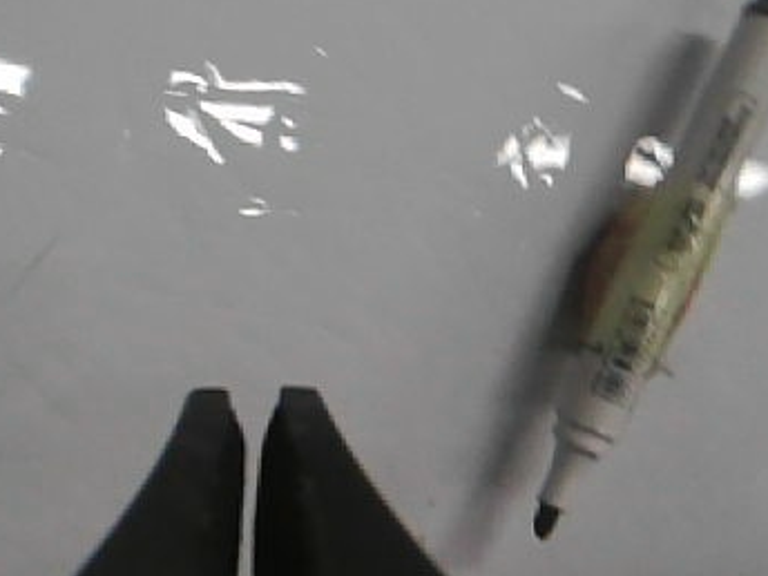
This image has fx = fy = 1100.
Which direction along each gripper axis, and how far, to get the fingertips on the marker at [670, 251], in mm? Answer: 90 mm right, then 30 mm down, then 115 mm forward
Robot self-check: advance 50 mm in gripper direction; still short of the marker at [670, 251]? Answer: yes
